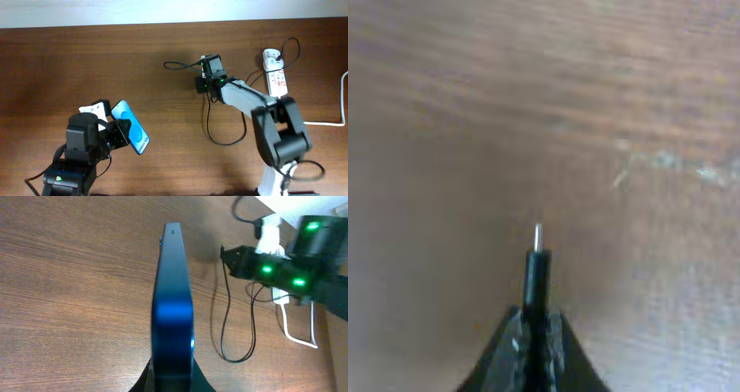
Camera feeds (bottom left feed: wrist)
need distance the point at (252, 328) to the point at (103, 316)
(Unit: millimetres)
Roughly 400 millimetres
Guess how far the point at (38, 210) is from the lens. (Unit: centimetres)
Roughly 26.4 centimetres
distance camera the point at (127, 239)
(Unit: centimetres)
Roughly 33.5 centimetres
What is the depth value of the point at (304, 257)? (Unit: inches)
Roughly 10.9 inches
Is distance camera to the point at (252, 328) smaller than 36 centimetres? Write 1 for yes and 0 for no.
0
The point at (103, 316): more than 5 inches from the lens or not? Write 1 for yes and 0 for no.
1
